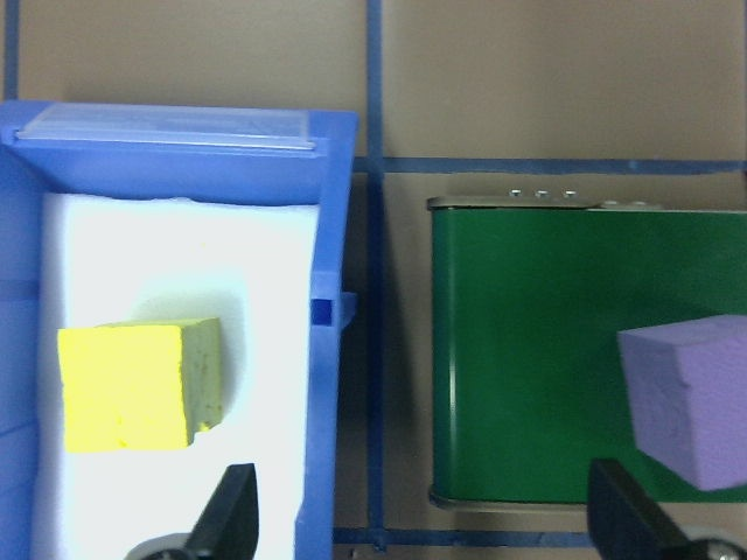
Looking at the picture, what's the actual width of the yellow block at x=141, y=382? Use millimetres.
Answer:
Looks like 76 millimetres.
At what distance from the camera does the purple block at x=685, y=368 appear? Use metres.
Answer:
It's about 0.234 metres away.
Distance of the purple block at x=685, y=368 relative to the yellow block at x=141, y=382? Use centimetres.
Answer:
Estimated: 24.4 centimetres.
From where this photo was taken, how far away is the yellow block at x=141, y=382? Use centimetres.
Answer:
Roughly 25.1 centimetres.
